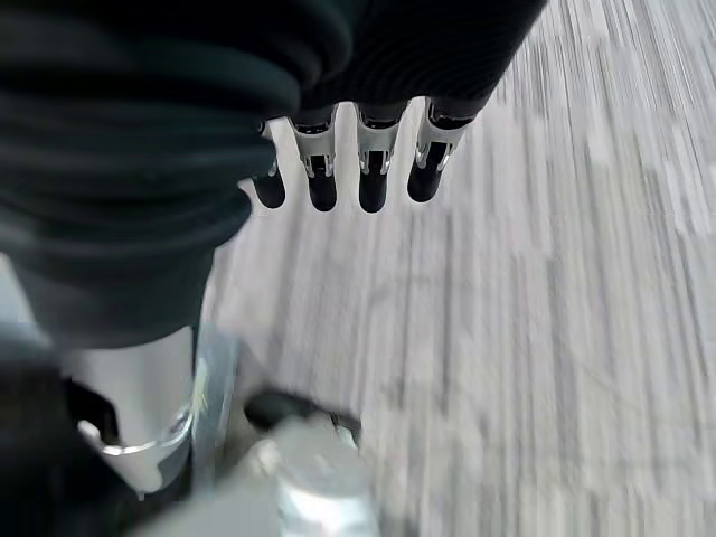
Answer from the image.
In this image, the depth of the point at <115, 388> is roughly 7.4 cm.
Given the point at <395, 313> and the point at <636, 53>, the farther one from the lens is the point at <636, 53>.
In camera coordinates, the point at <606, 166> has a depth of 73.5 cm.
